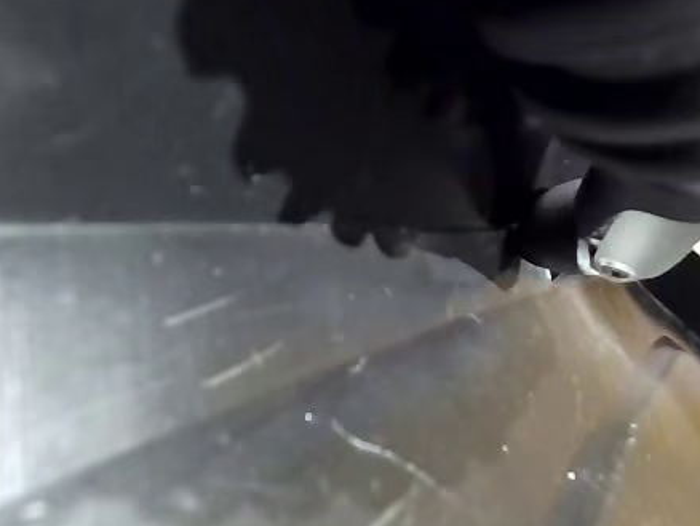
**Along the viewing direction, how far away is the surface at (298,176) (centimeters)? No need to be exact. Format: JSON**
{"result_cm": 9}

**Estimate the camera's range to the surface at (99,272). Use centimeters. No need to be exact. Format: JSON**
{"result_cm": 7}

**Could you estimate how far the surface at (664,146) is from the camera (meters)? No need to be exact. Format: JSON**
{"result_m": 0.08}

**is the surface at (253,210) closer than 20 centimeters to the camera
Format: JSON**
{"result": true}

